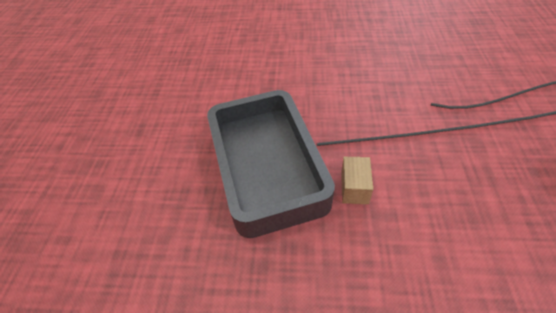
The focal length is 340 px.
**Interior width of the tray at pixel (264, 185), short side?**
Approximately 6.8 cm.

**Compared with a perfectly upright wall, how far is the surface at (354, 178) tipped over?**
Approximately 90°.

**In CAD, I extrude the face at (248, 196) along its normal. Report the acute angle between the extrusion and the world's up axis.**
Approximately 0°.

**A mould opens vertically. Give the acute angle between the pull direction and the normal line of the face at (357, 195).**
Approximately 90°.

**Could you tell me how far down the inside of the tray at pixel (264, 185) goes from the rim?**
Approximately 2.0 cm.

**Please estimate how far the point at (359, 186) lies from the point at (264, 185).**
Approximately 7.9 cm.

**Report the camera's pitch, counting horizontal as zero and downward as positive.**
Approximately 51°.

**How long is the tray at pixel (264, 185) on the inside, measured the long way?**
Approximately 11.8 cm.

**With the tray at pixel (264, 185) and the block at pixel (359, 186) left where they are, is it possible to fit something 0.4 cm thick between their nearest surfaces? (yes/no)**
Yes.

